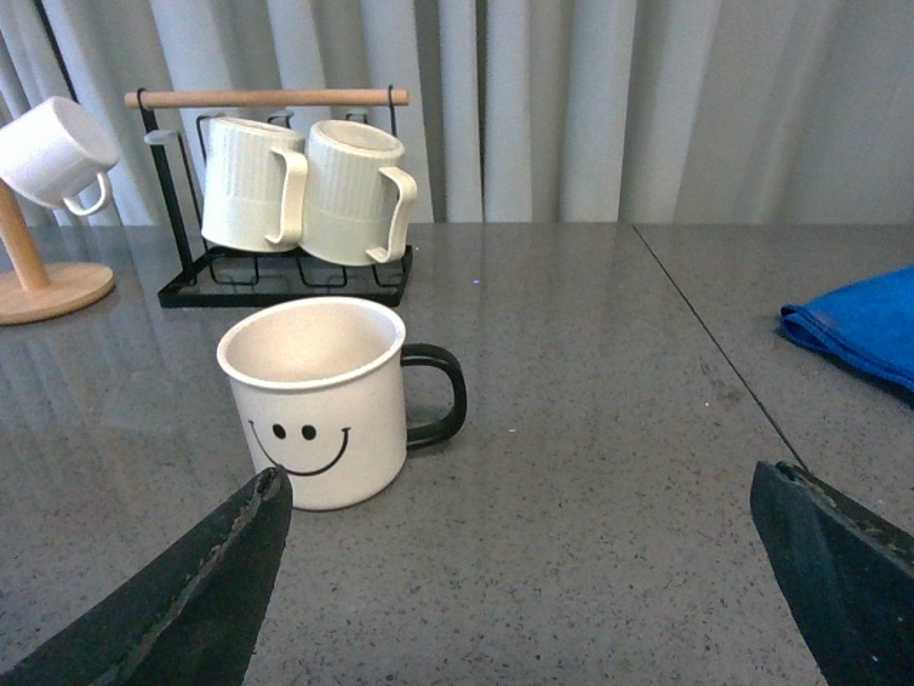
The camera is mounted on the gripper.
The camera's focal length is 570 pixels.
Operator: What is the depth value of the cup located at x=312, y=365 in cm? Return JSON.
Robot: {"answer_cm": 33.2}
Operator: Would the cup located at x=312, y=365 make it through a 4.7 centimetres-wide passage? Return JSON.
Robot: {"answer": false}
